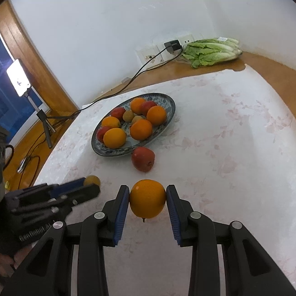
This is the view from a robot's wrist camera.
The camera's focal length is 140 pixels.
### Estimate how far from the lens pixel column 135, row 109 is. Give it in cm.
Approx. 26.8 centimeters

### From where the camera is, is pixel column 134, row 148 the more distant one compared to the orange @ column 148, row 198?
Yep

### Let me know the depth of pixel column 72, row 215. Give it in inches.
Approx. 7.4 inches

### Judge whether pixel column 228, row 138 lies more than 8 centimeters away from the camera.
Yep

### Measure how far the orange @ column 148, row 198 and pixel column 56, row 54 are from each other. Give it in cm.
Approx. 60.1 centimeters

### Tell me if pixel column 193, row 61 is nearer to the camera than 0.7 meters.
Yep

